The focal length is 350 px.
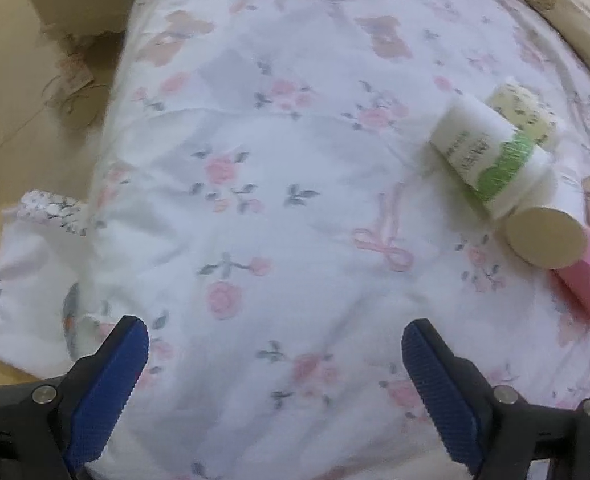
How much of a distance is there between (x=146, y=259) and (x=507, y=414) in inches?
7.32

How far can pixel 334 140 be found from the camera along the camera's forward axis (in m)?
0.251

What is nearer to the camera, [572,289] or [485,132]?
[485,132]

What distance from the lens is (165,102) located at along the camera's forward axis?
0.212 metres

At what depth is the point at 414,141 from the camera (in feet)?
0.862

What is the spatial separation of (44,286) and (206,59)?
19.25 inches

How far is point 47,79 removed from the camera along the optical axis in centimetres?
74.1

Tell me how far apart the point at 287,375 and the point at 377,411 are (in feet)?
0.210

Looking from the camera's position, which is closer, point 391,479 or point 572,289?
point 391,479

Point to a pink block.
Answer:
(586, 271)

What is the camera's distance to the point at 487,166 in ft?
0.719

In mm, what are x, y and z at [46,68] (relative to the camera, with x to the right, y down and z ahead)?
(-724, -501, 748)

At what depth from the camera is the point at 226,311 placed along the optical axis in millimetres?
190

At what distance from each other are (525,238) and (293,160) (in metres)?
0.195

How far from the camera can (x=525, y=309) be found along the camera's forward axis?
243 millimetres

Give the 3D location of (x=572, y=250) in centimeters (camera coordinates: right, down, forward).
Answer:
(21.8, 1.1, 21.1)

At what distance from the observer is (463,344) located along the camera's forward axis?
22.6 centimetres

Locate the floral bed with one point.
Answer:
(272, 134)

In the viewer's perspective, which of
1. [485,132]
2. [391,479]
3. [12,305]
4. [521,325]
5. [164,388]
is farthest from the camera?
[12,305]
